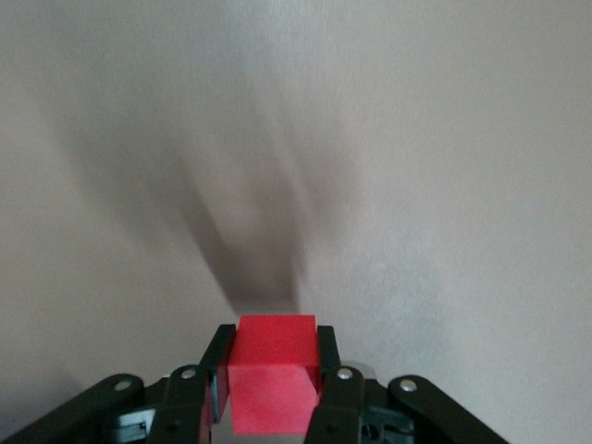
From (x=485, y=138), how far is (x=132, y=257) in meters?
0.183

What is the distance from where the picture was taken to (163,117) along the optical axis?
0.543ft

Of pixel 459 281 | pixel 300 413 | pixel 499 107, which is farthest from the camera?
pixel 459 281

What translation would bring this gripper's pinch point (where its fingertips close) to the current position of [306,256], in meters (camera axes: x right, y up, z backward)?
(0.014, 0.047, -0.020)

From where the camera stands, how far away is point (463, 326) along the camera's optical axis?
0.193m

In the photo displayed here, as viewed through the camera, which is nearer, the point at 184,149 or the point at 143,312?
the point at 184,149

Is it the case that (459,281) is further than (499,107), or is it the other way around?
(459,281)

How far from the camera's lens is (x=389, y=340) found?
0.196 metres

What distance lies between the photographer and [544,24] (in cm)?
14.9

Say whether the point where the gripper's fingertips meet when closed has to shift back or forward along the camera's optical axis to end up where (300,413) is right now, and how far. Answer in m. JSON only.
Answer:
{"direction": "back", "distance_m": 0.028}

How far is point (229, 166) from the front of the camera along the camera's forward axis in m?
0.171

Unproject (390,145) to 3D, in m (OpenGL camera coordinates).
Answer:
(0.043, 0.037, -0.166)

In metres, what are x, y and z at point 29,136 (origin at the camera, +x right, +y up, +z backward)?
(-0.128, 0.043, -0.169)

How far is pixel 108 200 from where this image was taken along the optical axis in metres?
0.177

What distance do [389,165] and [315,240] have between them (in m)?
0.051

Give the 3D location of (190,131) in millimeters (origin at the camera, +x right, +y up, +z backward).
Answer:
(-51, 44, -167)

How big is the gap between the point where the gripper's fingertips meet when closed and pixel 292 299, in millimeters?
37

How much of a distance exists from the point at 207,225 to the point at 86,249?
66mm

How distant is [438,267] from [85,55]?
19.6 cm

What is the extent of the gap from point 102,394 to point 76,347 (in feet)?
0.397

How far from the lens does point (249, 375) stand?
0.131m

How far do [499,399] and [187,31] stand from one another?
0.830 ft

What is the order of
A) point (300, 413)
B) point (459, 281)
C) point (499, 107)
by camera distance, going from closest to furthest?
point (300, 413), point (499, 107), point (459, 281)

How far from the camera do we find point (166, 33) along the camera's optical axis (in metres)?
0.156

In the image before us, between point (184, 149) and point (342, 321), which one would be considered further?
point (342, 321)

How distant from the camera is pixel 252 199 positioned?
0.576 feet

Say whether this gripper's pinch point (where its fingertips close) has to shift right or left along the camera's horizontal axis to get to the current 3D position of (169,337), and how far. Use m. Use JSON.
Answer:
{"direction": "left", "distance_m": 0.061}
